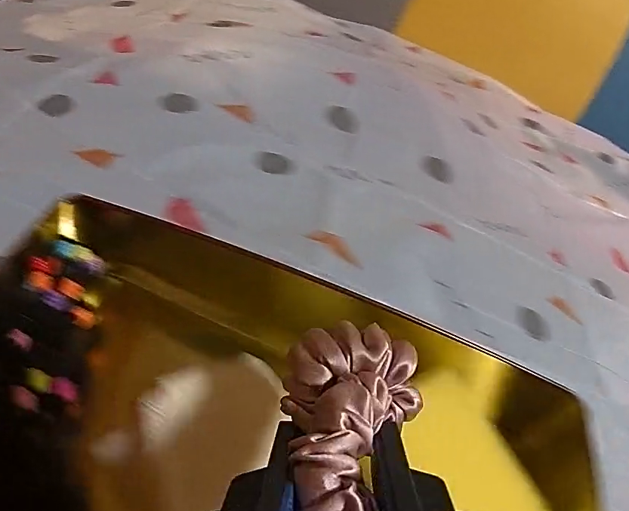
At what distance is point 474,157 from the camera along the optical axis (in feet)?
1.590

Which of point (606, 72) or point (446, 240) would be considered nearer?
point (446, 240)

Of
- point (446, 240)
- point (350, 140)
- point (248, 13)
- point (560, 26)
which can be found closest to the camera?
point (446, 240)

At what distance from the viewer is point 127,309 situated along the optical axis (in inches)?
8.41

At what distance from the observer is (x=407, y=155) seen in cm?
43.3

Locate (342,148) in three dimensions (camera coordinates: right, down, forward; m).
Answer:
(0.023, -0.093, 0.393)

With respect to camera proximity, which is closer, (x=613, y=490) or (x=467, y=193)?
(x=613, y=490)

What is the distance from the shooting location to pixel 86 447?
0.524ft

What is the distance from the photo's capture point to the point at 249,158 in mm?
335

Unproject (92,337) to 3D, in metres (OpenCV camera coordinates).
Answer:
(-0.101, 0.035, 0.190)

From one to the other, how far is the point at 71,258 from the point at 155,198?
4.20 inches

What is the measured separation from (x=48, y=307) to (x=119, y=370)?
0.154ft

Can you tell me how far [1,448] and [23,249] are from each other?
82 mm

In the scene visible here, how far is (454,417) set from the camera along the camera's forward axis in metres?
0.189

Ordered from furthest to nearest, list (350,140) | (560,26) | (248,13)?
(560,26)
(248,13)
(350,140)

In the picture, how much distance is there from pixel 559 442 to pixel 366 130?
32.1 cm

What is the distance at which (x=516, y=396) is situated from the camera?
21.8 cm

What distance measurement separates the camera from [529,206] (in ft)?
1.571

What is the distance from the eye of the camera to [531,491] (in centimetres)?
18.1

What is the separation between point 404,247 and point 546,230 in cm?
23.2

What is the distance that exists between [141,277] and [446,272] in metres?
0.208

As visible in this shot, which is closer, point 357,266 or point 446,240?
point 357,266

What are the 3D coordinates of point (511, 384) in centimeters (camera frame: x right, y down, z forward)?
(10.0, 6.4, 21.4)
